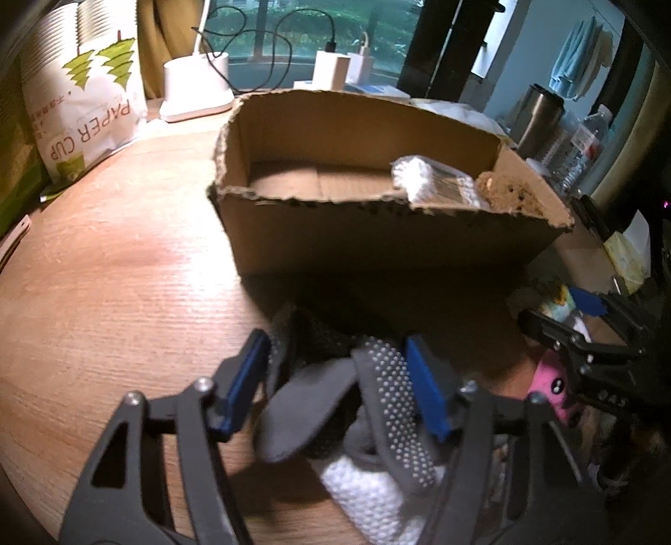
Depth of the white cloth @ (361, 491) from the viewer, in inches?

3.0

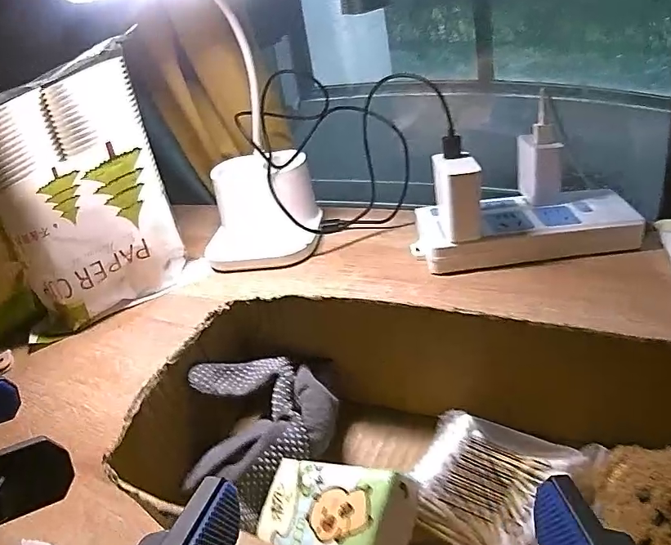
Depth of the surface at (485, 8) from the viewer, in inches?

18.2

